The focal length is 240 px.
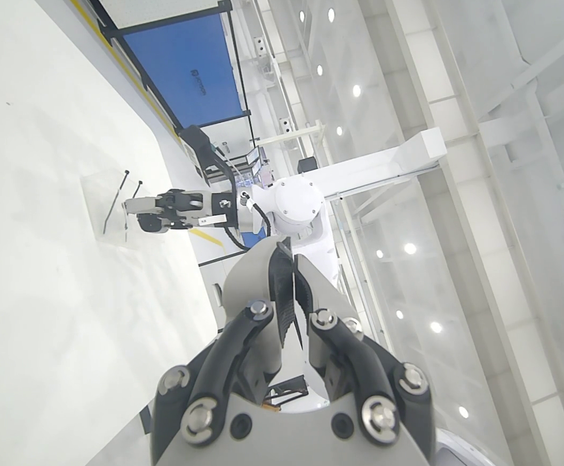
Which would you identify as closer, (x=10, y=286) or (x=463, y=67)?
(x=10, y=286)

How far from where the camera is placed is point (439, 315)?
3.358 meters

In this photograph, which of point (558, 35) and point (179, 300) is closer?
point (179, 300)

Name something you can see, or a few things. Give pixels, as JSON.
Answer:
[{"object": "held zip tie", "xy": [298, 331]}]

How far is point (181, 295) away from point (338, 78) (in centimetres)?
449.4

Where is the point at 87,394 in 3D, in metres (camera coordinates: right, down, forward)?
(-0.190, 0.159, 0.233)

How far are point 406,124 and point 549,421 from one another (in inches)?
150.73

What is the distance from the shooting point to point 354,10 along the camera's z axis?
357.6 centimetres

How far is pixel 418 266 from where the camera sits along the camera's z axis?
3.531 m

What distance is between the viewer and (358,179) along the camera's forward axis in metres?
2.852

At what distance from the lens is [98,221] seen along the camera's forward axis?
334mm

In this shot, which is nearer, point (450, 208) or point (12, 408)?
point (12, 408)

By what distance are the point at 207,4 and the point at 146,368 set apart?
2042 millimetres

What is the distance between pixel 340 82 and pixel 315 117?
29.91 inches

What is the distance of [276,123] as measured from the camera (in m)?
4.360

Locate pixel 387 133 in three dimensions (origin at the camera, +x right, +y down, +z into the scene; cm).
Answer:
(152.4, -140.6, 341.1)

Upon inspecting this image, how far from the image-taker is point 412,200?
3349 mm

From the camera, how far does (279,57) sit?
4595mm
